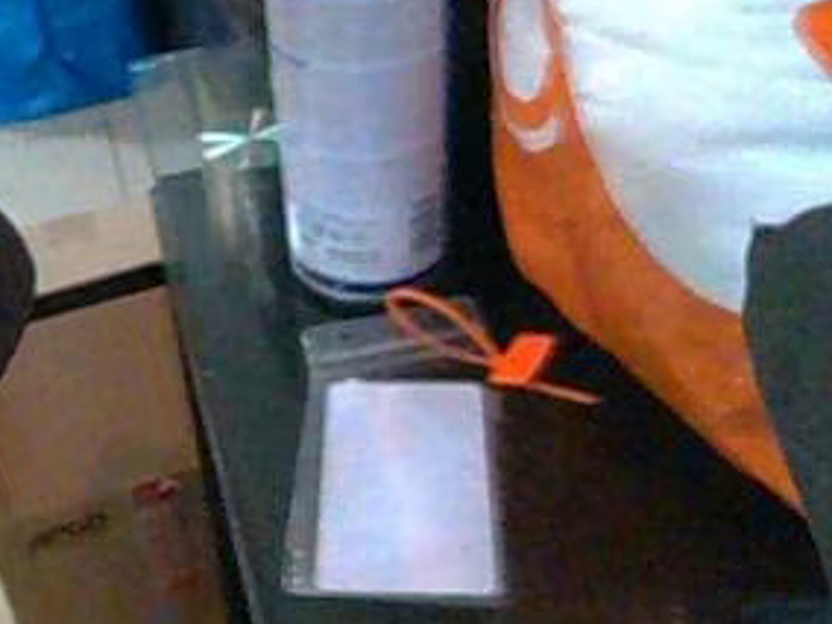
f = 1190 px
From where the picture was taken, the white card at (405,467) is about 37 centimetres away.
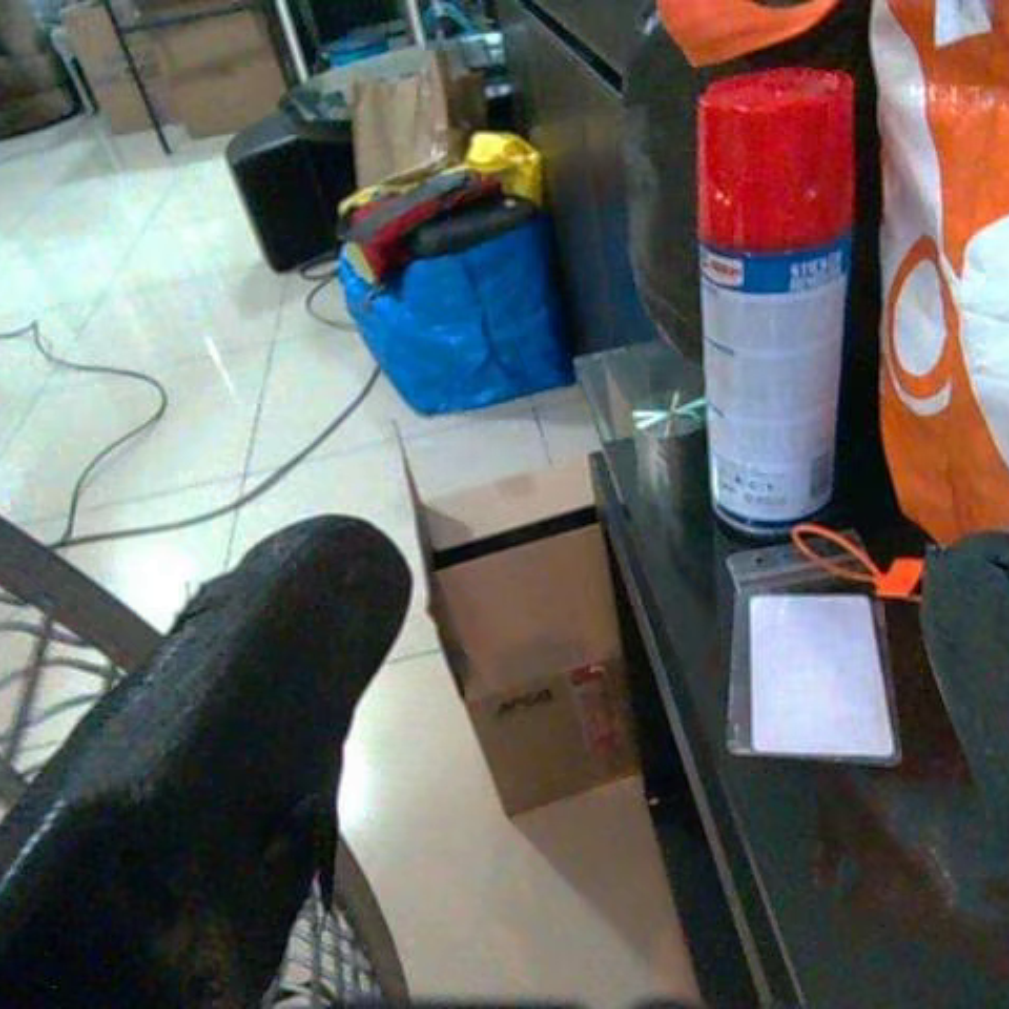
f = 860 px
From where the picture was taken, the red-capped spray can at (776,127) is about 30 centimetres away.
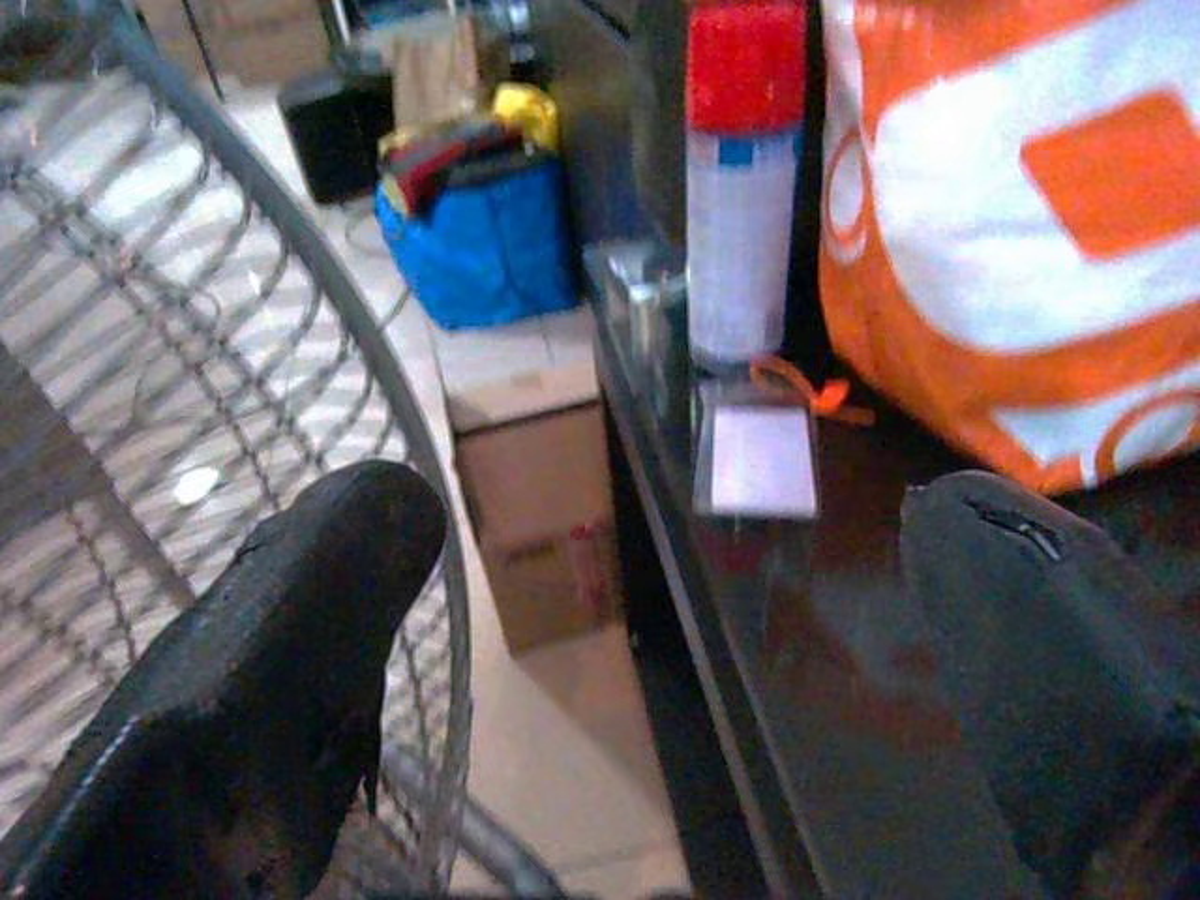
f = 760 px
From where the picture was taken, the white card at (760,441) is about 42 centimetres away.
